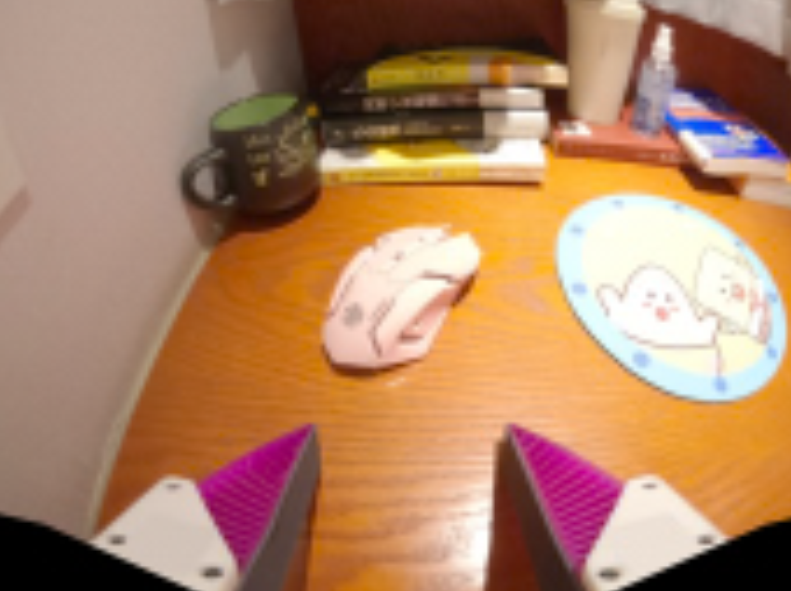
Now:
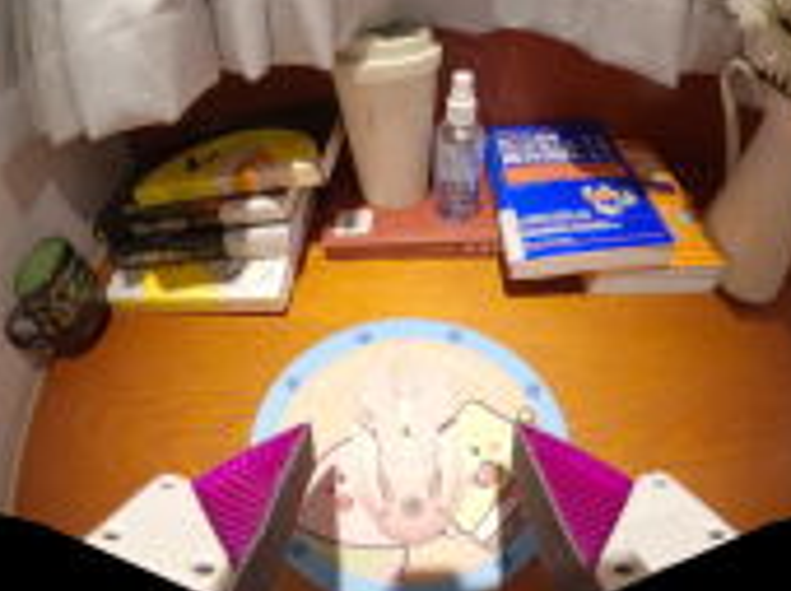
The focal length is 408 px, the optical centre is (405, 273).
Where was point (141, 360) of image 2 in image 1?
[386, 222]
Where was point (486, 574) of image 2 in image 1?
[765, 364]
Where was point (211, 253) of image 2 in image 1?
[466, 129]
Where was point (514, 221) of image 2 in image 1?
[692, 137]
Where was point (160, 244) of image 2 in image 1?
[401, 118]
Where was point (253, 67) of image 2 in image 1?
out of view
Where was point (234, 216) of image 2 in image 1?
[494, 99]
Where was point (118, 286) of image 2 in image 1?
[333, 159]
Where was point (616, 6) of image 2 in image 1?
[744, 3]
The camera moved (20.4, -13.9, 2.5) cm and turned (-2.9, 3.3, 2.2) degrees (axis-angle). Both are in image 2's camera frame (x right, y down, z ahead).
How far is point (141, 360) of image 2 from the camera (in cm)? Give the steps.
Same point in image 1: (386, 222)
Lens distortion: too large to triangulate
Depth by eye ≈ 31.0 cm
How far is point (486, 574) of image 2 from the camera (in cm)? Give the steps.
Same point in image 1: (765, 364)
Lens distortion: too large to triangulate
Depth by eye ≈ 19.1 cm
